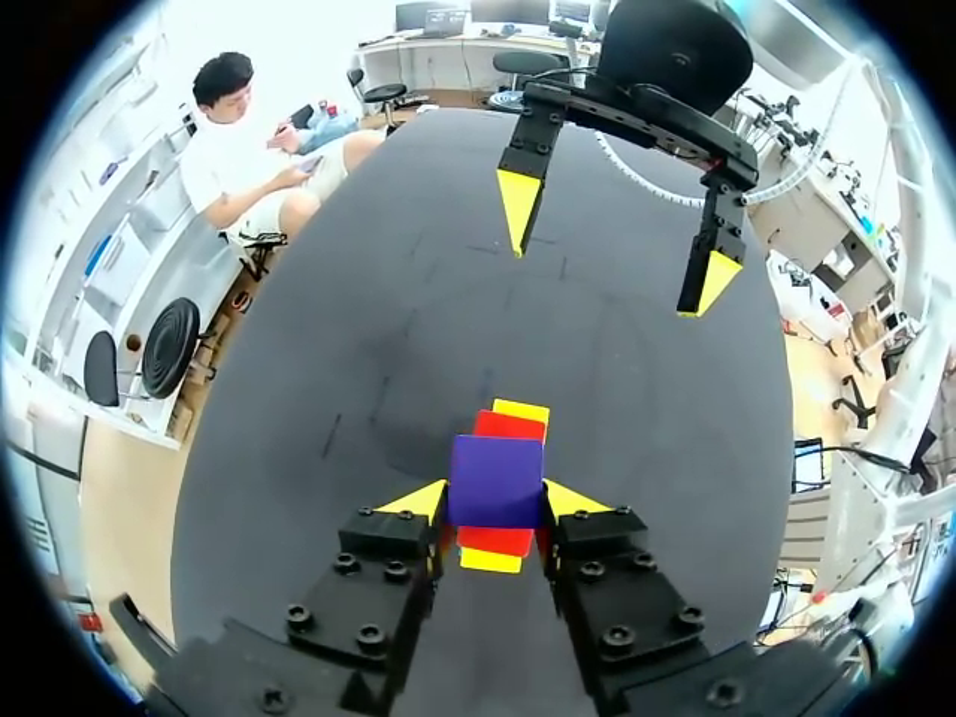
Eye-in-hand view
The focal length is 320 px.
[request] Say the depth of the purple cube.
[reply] 99 mm
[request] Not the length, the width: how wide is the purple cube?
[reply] 31 mm
